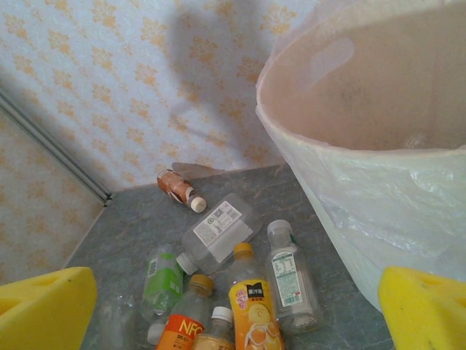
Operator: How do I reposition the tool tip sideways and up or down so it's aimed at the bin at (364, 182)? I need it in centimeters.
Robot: 6.6 right, 0.3 up
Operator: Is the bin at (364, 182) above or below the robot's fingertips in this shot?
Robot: Above
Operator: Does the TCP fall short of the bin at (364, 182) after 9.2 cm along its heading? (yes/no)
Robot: No
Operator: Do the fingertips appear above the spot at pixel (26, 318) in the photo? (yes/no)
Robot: Yes
